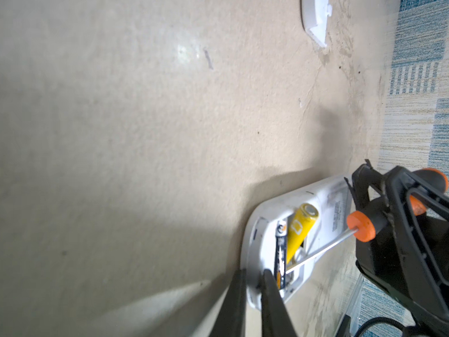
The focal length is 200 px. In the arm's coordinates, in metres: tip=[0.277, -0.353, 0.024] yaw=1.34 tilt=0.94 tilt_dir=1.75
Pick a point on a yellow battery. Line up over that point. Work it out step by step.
Yellow battery: at (300, 230)
Going straight down, the gripper lands at: (251, 281)
Offset right in the picture ≈ 0.026 m
Offset up in the picture ≈ 0.019 m
Picture right, in the arm's axes = (cos(yaw), sin(yaw)) = (cos(1.34), sin(1.34)) = (0.229, 0.973)
Picture up, in the arm's axes = (-sin(yaw), cos(yaw)) = (-0.973, 0.229)
Move = offset right · picture right + offset up · picture up = 0.026 · (0.229, 0.973) + 0.019 · (-0.973, 0.229) = (-0.013, 0.030) m
Target = tip + move = (0.277, -0.353) + (-0.013, 0.030) = (0.264, -0.323) m
Length of the move = √((-0.013)² + 0.030²) = 0.033 m
Lined up to begin with (within 0.02 m)? 0.033 ≥ 0.02, so no
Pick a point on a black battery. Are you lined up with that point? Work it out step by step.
Black battery: at (281, 254)
Going straight down, the gripper lands at: (251, 281)
Offset right in the picture ≈ 0.014 m
Offset up in the picture ≈ 0.010 m
Picture right, in the arm's axes = (cos(yaw), sin(yaw)) = (cos(1.34), sin(1.34)) = (0.229, 0.973)
Picture up, in the arm's axes = (-sin(yaw), cos(yaw)) = (-0.973, 0.229)
Move = offset right · picture right + offset up · picture up = 0.014 · (0.229, 0.973) + 0.010 · (-0.973, 0.229) = (-0.007, 0.016) m
Target = tip + move = (0.277, -0.353) + (-0.007, 0.016) = (0.270, -0.337) m
Length of the move = √((-0.007)² + 0.016²) = 0.017 m
Lined up (within 0.02 m)? 0.017 < 0.02, so yes
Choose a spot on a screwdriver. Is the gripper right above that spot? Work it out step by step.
Screwdriver: at (362, 226)
Going straight down, the gripper lands at: (251, 281)
Offset right in the picture ≈ 0.072 m
Offset up in the picture ≈ 0.011 m
Picture right, in the arm's axes = (cos(yaw), sin(yaw)) = (cos(1.34), sin(1.34)) = (0.229, 0.973)
Picture up, in the arm's axes = (-sin(yaw), cos(yaw)) = (-0.973, 0.229)
Move = offset right · picture right + offset up · picture up = 0.072 · (0.229, 0.973) + 0.011 · (-0.973, 0.229) = (0.006, 0.073) m
Target = tip + move = (0.277, -0.353) + (0.006, 0.073) = (0.283, -0.280) m
Length of the move = √(0.006² + 0.073²) = 0.073 m
Lined up (within 0.02 m)? 0.073 ≥ 0.02, so no
